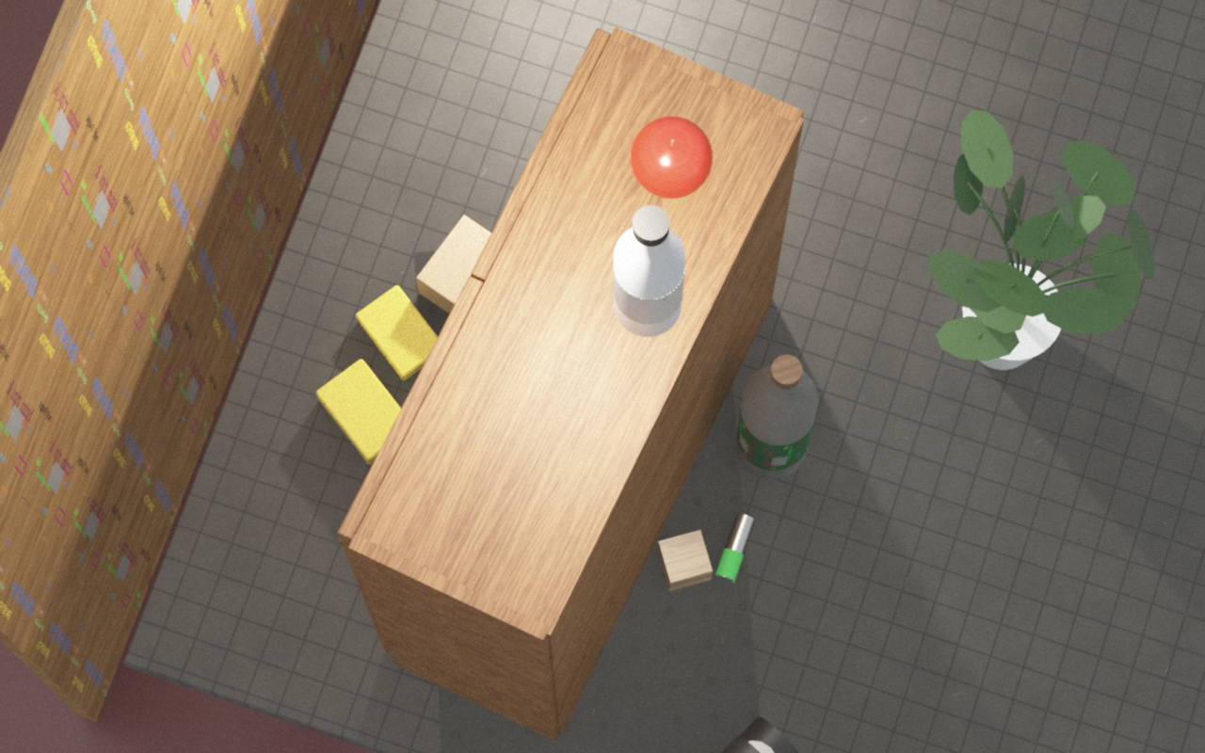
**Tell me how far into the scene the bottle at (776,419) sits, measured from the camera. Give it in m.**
3.07 meters

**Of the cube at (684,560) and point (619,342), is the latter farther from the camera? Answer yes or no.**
no

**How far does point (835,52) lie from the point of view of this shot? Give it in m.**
3.39 meters

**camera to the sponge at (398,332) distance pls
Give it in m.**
3.28 meters

